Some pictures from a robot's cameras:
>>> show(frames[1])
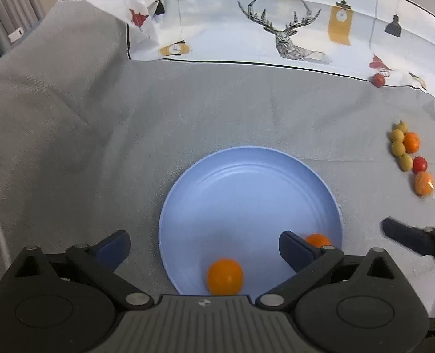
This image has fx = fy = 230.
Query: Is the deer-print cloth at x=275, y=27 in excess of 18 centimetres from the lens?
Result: Yes
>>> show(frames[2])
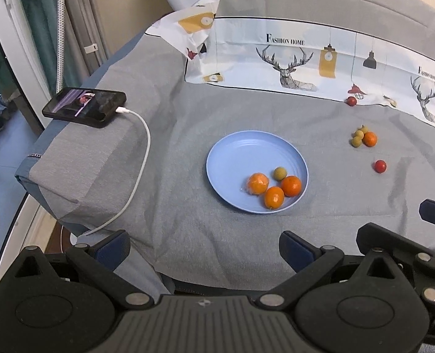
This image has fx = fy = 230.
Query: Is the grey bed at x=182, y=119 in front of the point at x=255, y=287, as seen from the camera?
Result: No
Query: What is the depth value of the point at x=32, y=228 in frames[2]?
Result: 79.8 centimetres
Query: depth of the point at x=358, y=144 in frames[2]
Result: 48.4 centimetres
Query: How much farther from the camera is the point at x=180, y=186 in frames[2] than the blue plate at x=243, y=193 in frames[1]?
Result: 16.8 centimetres
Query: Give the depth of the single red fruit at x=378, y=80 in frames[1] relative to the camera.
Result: 35.9 centimetres
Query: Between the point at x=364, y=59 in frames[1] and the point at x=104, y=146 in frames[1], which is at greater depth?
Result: The point at x=364, y=59 in frames[1]
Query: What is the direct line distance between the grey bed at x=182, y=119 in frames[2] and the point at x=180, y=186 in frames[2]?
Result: 18.7 centimetres
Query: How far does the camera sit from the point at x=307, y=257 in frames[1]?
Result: 10.3 centimetres
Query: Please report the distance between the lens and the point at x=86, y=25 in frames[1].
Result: 22.1 centimetres
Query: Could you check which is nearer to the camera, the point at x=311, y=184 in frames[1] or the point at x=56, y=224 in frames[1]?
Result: The point at x=56, y=224 in frames[1]
